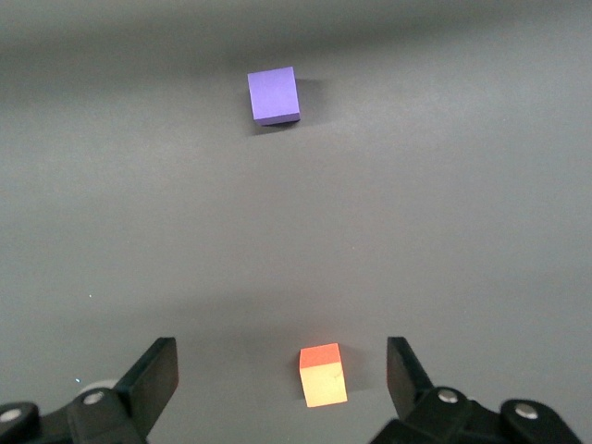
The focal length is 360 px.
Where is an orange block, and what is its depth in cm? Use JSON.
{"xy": [323, 374], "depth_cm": 52.5}
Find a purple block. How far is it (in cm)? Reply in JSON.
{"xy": [274, 94], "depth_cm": 47.4}
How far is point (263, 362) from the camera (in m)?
0.586
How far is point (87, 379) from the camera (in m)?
0.603
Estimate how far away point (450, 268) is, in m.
0.553
